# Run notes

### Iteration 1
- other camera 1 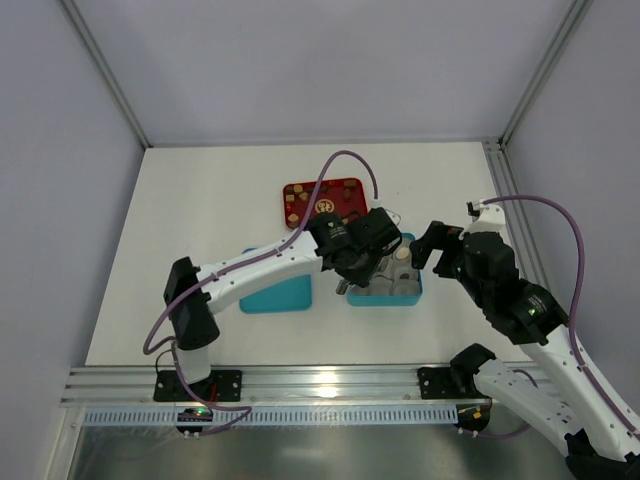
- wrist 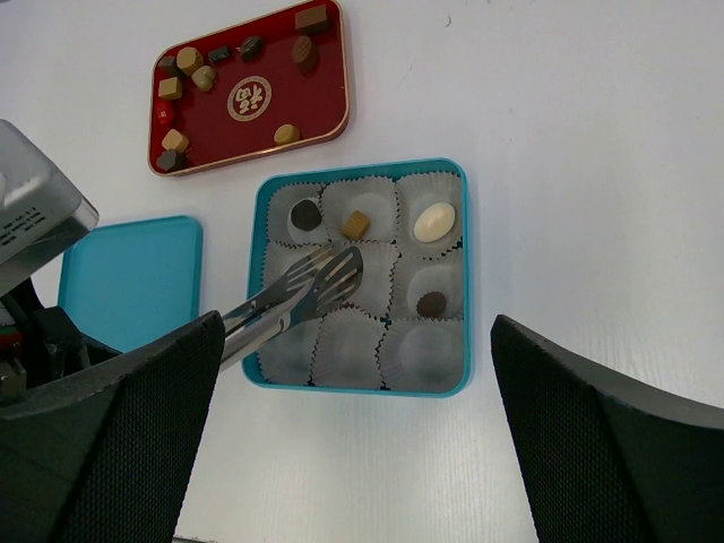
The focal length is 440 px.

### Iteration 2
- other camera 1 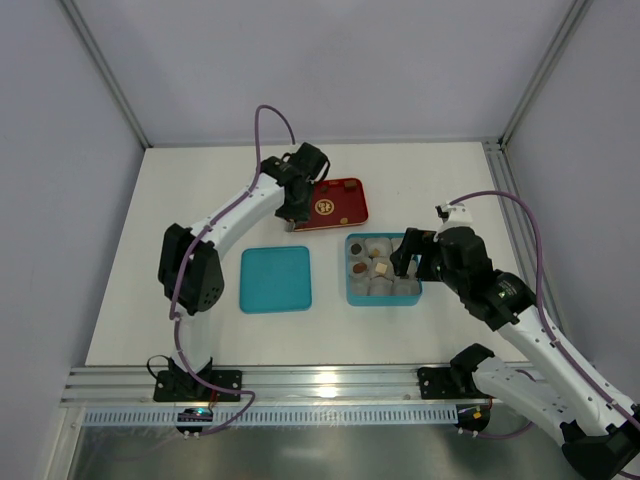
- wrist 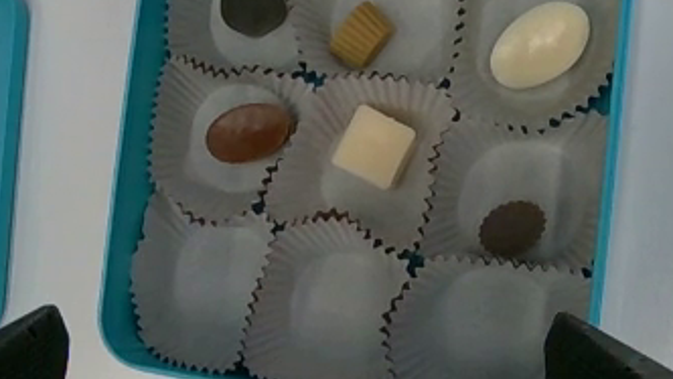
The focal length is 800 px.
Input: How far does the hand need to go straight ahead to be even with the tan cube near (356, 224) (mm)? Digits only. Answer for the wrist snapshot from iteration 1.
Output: 207
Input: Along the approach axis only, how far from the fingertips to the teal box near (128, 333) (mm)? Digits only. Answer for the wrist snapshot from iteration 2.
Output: 96
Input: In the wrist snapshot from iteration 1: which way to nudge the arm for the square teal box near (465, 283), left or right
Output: right
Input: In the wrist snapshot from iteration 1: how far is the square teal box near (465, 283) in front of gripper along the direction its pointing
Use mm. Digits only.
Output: 123
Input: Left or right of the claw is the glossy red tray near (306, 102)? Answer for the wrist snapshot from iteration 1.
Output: left
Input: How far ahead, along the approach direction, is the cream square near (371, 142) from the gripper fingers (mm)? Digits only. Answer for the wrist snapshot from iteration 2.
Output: 151
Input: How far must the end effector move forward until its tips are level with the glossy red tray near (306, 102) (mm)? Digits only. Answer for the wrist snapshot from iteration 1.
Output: 350
